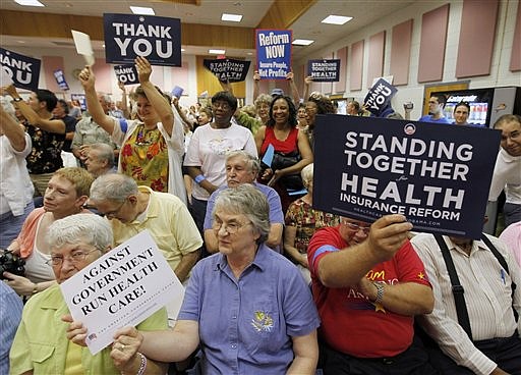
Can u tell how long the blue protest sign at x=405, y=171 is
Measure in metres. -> 0.57 metres
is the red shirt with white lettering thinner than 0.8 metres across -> yes
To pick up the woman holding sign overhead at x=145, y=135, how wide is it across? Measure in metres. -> 0.45 metres
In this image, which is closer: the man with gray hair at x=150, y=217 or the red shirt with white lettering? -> the red shirt with white lettering
